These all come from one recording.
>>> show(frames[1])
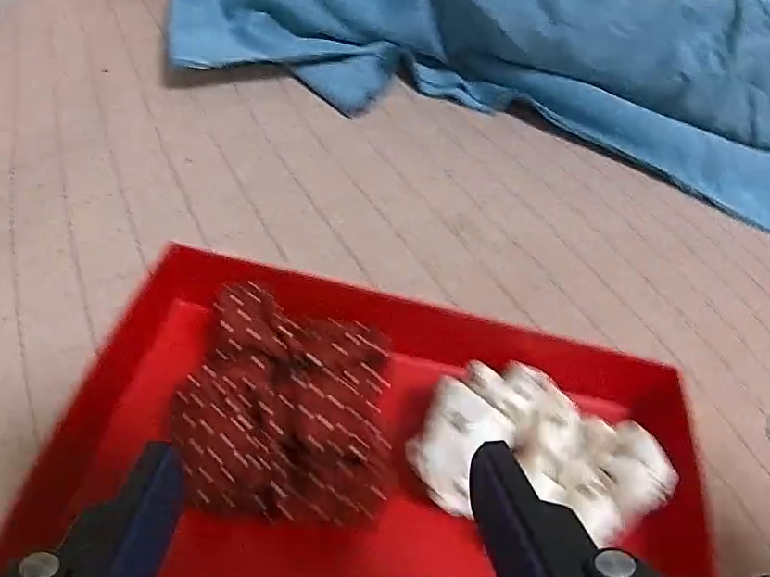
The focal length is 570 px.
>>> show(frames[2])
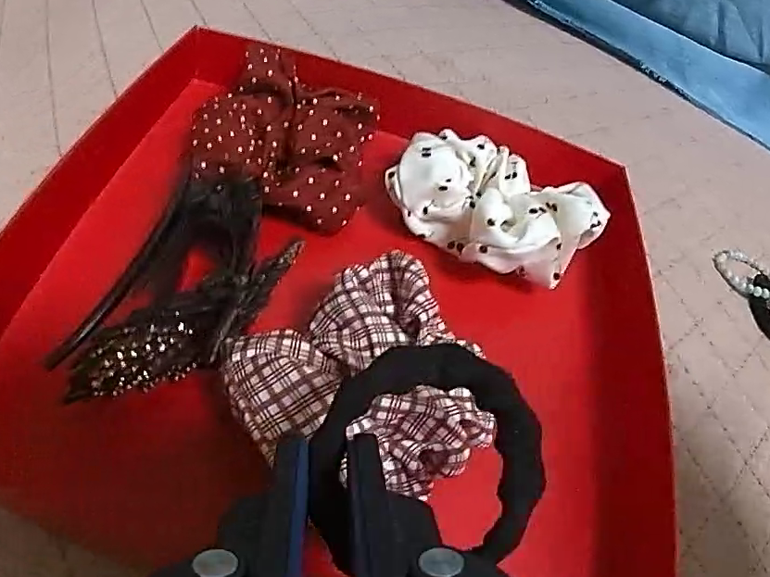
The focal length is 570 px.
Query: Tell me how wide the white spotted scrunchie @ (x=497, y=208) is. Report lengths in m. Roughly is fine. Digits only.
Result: 0.08
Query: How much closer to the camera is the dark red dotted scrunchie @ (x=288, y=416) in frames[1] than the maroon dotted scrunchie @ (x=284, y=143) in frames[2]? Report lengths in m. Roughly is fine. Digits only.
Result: 0.04
